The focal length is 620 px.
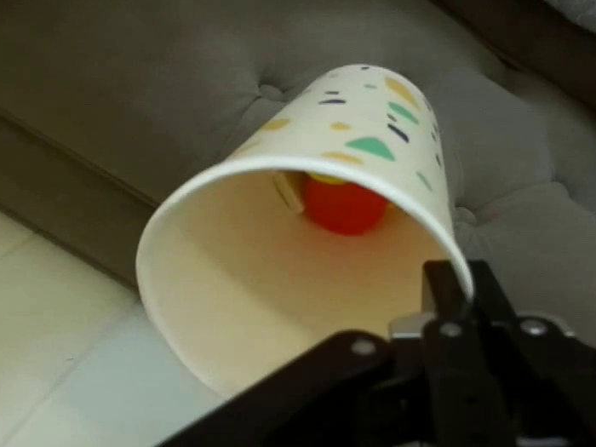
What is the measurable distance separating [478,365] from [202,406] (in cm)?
31.2

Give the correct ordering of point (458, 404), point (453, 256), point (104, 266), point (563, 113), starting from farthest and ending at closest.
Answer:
point (563, 113) → point (104, 266) → point (453, 256) → point (458, 404)

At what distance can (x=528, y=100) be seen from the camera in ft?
1.784

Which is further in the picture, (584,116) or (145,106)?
(584,116)

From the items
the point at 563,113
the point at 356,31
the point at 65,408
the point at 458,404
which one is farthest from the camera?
the point at 563,113

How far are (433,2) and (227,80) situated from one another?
263 millimetres

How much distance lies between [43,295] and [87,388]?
67mm

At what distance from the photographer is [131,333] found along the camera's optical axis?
40.4 centimetres

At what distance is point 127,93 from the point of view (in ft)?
1.200

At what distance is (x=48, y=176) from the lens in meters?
0.398

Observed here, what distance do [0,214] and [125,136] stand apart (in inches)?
4.47

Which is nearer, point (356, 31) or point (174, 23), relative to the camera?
point (174, 23)

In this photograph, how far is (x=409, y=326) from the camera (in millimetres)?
137

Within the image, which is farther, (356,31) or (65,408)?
(356,31)

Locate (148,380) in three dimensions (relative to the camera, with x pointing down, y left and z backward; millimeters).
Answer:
(96, 90, -389)

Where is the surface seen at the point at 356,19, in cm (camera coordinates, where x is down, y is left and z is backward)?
(-16.0, -4.6, -48.7)

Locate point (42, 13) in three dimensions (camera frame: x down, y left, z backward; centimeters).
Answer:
(-11.8, 14.2, -36.3)

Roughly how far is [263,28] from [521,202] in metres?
0.215

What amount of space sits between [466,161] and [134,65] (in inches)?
8.89

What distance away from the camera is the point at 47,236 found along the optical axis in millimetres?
423

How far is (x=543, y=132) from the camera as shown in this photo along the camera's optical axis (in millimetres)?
518

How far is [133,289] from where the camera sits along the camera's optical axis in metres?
0.415

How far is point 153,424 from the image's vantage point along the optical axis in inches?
14.74
